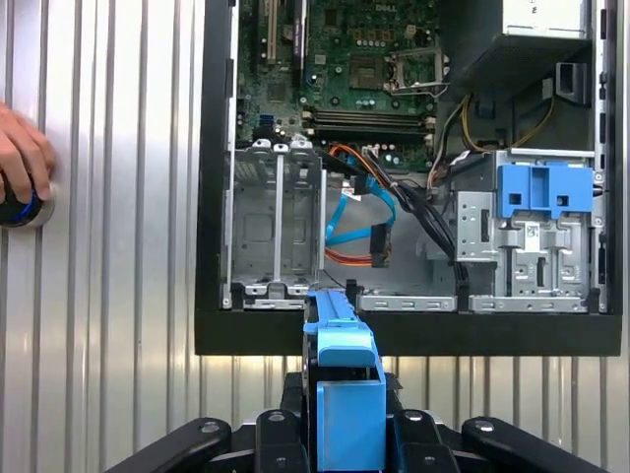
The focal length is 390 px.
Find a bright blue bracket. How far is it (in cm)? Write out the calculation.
Location: (554, 187)
Edge pixels: (497, 191), (592, 191)
Apparent size = 592 − 497 = 95 px
Physical size ≈ 8.3 cm
Distance = focal length × physical size / apparent size = 390 × 8.3 / 95 = 34.1 cm
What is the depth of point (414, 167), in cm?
48.1
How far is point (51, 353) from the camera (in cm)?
46.4
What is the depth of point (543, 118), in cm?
42.0
